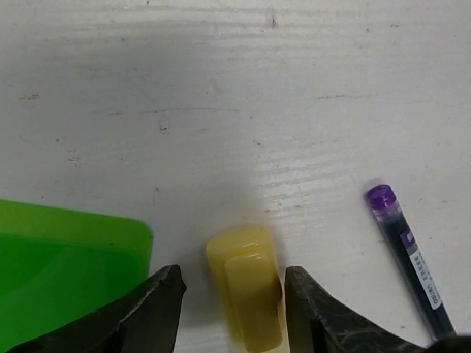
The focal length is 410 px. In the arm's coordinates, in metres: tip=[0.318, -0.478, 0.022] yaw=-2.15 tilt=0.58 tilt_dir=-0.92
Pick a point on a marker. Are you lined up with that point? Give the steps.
Marker: at (380, 198)
Where the gripper would land: (230, 274)
Gap right in the picture ≈ 0.053 m
Gap up in the picture ≈ 0.028 m
Picture right, in the arm's axes = (cos(yaw), sin(yaw)) = (cos(-2.15), sin(-2.15)) = (-0.547, -0.837)
Picture up, in the arm's axes = (-sin(yaw), cos(yaw)) = (0.837, -0.547)
Move = gap right · picture right + gap up · picture up = 0.053 · (-0.547, -0.837) + 0.028 · (0.837, -0.547) = (-0.006, -0.060) m
New position = tip + move = (0.318, -0.478) + (-0.006, -0.060) = (0.312, -0.538) m
Distance to move = √((-0.006)² + (-0.060)²) = 0.060 m
Lined up (within 0.02 m)? 0.060 ≥ 0.02, so no
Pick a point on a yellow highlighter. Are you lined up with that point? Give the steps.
Yellow highlighter: at (240, 255)
Where the gripper would land: (230, 274)
Gap right in the picture ≈ 0.002 m
Gap up in the picture ≈ 0.012 m
Picture right, in the arm's axes = (cos(yaw), sin(yaw)) = (cos(-2.15), sin(-2.15)) = (-0.547, -0.837)
Picture up, in the arm's axes = (-sin(yaw), cos(yaw)) = (0.837, -0.547)
Move = gap right · picture right + gap up · picture up = 0.002 · (-0.547, -0.837) + 0.012 · (0.837, -0.547) = (0.009, -0.008) m
New position = tip + move = (0.318, -0.478) + (0.009, -0.008) = (0.327, -0.486) m
Distance to move = √(0.009² + (-0.008)²) = 0.012 m
Lined up (within 0.02 m)? 0.012 < 0.02, so yes
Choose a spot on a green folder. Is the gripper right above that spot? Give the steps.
Green folder: at (12, 270)
Where the gripper would land: (230, 274)
Gap right in the picture ≈ -0.075 m
Gap up in the picture ≈ 0.006 m
Picture right, in the arm's axes = (cos(yaw), sin(yaw)) = (cos(-2.15), sin(-2.15)) = (-0.547, -0.837)
Picture up, in the arm's axes = (-sin(yaw), cos(yaw)) = (0.837, -0.547)
Move = gap right · picture right + gap up · picture up = -0.075 · (-0.547, -0.837) + 0.006 · (0.837, -0.547) = (0.046, 0.059) m
New position = tip + move = (0.318, -0.478) + (0.046, 0.059) = (0.364, -0.419) m
Distance to move = √(0.046² + 0.059²) = 0.075 m
Lined up (within 0.02 m)? 0.075 ≥ 0.02, so no
